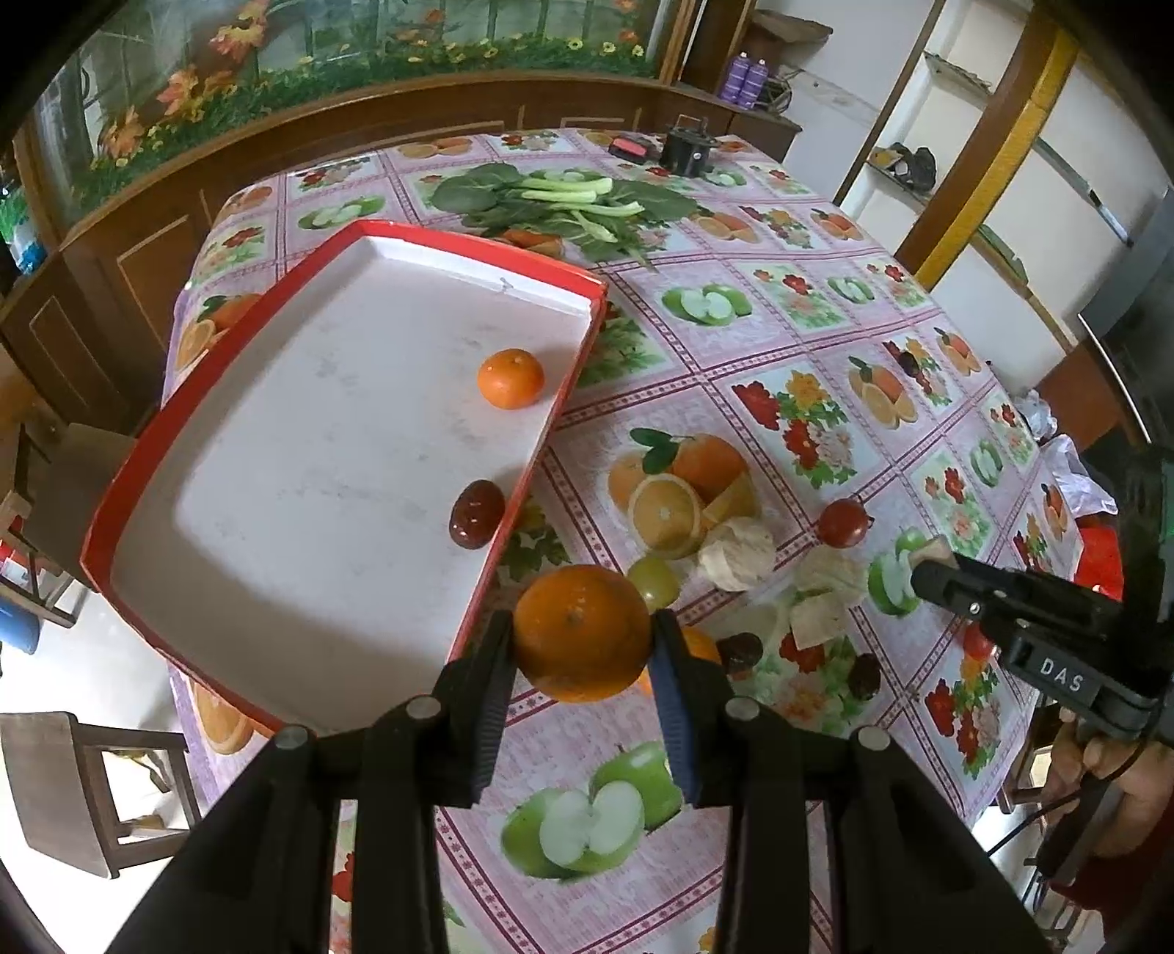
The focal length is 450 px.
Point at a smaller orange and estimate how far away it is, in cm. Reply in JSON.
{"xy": [511, 379], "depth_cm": 21.6}
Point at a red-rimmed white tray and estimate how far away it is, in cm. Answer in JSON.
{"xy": [271, 541], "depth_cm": 17.3}
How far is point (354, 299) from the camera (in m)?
0.253
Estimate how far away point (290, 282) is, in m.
0.224
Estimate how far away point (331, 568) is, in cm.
17.6
